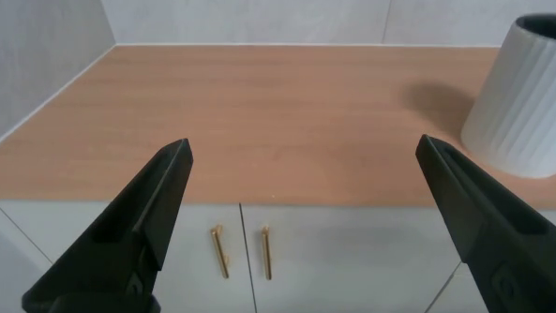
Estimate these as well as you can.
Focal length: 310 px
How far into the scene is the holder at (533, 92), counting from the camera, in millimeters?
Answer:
Around 395 mm
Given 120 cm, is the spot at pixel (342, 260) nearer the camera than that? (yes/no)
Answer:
Yes
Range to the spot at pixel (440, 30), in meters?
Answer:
Around 0.862 m
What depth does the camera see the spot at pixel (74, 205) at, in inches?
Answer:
Around 18.8 in
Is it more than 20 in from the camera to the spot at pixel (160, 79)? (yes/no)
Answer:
Yes
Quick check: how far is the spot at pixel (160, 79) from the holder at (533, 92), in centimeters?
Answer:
Around 70.7 cm
